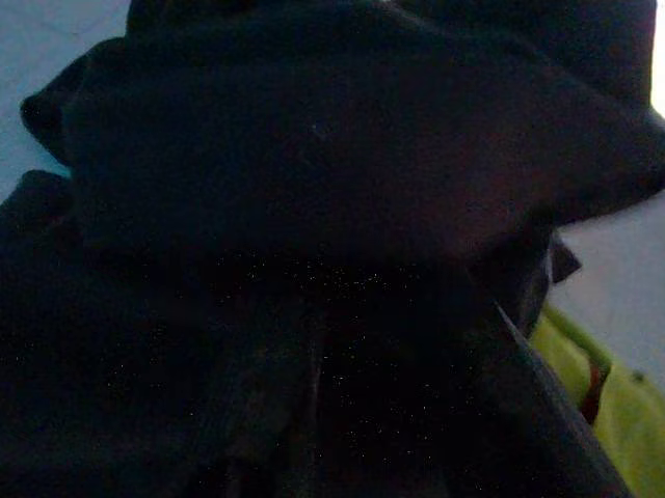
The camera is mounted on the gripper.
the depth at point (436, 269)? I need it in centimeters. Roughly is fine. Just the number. 8
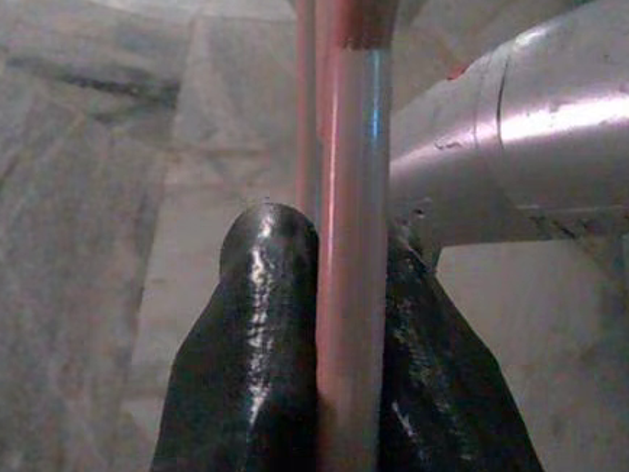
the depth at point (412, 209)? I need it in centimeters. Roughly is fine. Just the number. 30
